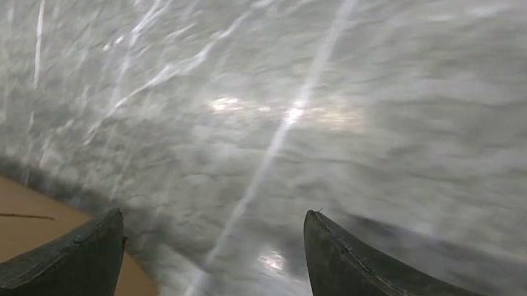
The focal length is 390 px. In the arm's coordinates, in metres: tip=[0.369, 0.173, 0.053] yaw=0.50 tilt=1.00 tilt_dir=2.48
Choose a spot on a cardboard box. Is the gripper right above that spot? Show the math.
Cardboard box: at (5, 220)
Going straight down, the gripper lands at: (260, 211)
Error right in the image ≈ -0.099 m
Error up in the image ≈ -0.004 m
Image right, in the arm's axes = (cos(yaw), sin(yaw)) = (cos(0.50), sin(0.50)) = (0.878, 0.479)
Image up, in the arm's axes = (-sin(yaw), cos(yaw)) = (-0.479, 0.878)
Move = error right × image right + error up × image up = -0.099 × (0.878, 0.479) + (-0.004) × (-0.479, 0.878) = (-0.085, -0.051) m
Target = tip + move = (0.369, 0.173) + (-0.085, -0.051) = (0.284, 0.122) m
Distance to move = √((-0.085)² + (-0.051)²) = 0.099 m
Lined up (within 0.02 m)? 0.099 ≥ 0.02, so no
